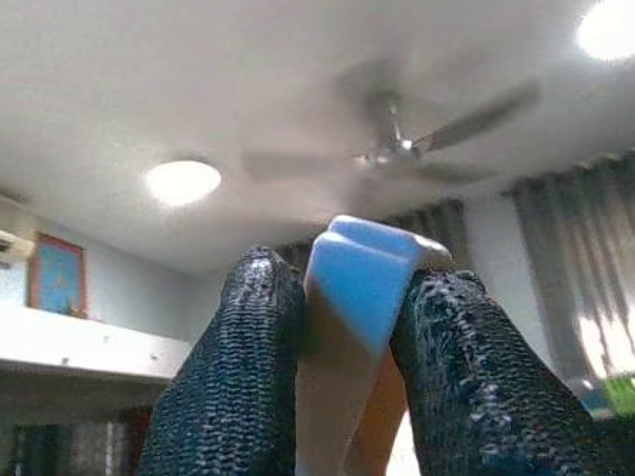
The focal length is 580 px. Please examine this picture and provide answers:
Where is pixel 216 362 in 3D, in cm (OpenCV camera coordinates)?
(-1.1, 1.4, 6.4)

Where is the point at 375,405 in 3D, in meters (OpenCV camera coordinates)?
(0.010, 0.029, 0.101)

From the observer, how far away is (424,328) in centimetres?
7.5

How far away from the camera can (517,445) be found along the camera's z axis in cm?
5.6

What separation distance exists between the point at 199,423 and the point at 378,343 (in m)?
0.042

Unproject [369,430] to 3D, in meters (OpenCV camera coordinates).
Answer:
(0.009, 0.035, 0.104)

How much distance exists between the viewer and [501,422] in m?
0.058

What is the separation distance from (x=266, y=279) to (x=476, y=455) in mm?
41

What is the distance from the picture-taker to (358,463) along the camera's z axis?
105mm

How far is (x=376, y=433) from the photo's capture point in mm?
105

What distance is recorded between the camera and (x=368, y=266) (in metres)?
0.095

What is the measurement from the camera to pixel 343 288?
96 millimetres

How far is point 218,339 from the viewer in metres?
0.068

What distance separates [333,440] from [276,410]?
4.2 centimetres

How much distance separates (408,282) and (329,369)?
20 mm

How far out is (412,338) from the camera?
7.7cm
